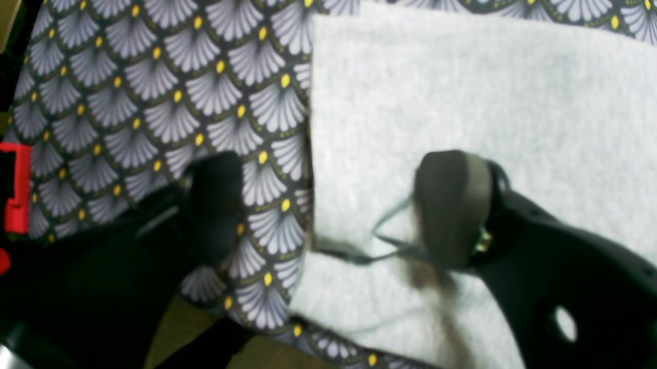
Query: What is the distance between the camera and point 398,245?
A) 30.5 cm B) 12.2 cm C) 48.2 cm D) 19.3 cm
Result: B)
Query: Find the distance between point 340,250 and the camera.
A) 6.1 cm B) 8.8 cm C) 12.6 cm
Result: C)
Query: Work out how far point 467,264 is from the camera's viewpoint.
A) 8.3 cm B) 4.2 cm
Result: A)
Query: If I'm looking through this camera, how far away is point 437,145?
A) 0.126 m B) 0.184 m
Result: A)
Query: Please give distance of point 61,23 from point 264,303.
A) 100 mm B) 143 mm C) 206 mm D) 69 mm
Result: C)
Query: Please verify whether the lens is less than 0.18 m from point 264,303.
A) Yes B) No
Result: A)
